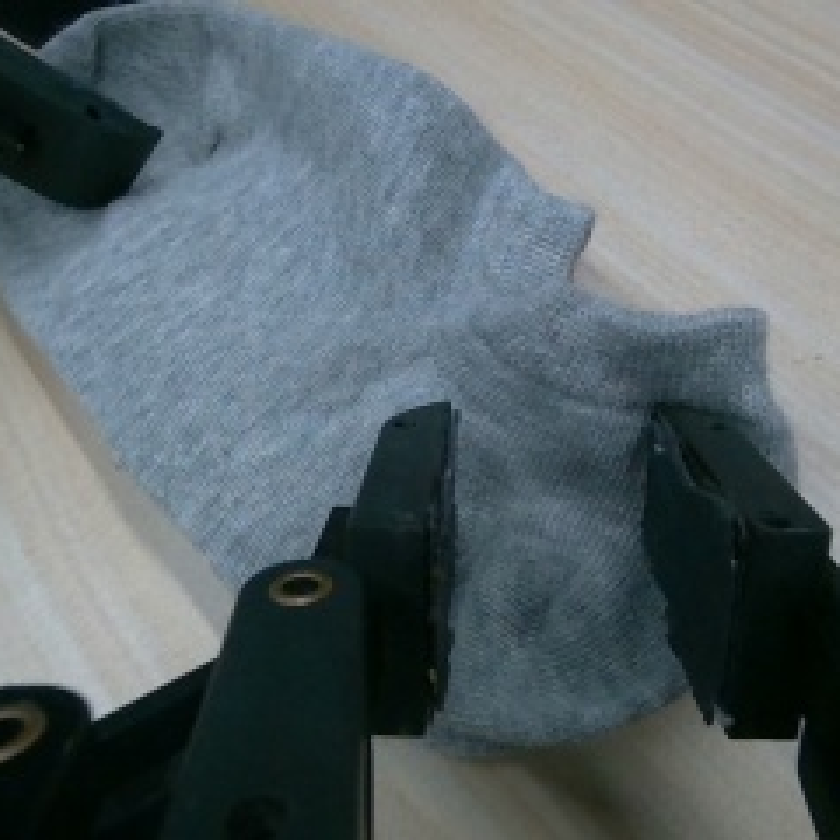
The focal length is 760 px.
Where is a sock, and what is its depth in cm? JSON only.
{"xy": [341, 299], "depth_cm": 12.1}
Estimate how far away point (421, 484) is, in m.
0.076
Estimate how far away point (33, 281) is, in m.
0.133
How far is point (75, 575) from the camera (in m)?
0.119
